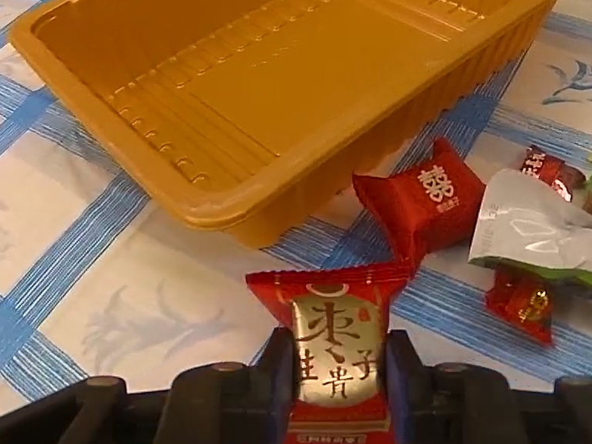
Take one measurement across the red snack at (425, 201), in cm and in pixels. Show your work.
True span ≈ 3.5 cm
Endpoints: (409, 168), (448, 246)
Span in pixels = √((448 - 409)² + (246 - 168)²) = 87 px
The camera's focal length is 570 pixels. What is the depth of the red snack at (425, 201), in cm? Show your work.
Distance from the camera = focal length · true span / span in pixels = 570 · 3.5 / 87 = 22.9 cm
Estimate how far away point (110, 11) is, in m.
0.303
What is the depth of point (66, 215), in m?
0.264
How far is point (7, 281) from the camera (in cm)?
23.9
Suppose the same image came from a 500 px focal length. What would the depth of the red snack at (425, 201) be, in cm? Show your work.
Distance from the camera = focal length · true span / span in pixels = 500 · 3.5 / 87 = 20.1 cm
